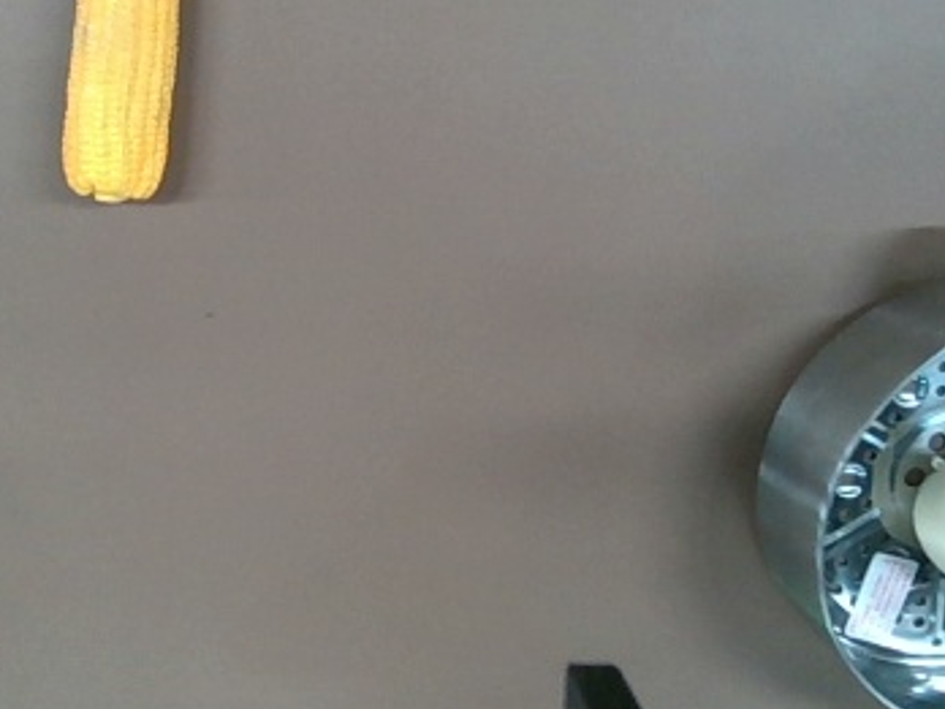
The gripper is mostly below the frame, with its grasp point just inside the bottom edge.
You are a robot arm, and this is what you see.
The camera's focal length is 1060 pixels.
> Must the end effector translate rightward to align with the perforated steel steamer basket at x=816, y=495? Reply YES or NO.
YES.
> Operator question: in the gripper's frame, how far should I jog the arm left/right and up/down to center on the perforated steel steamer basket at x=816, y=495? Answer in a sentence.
The gripper should go 26 cm to the right and 8 cm down.
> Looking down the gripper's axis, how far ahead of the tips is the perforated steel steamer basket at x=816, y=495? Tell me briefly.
The perforated steel steamer basket at x=816, y=495: 35 cm.
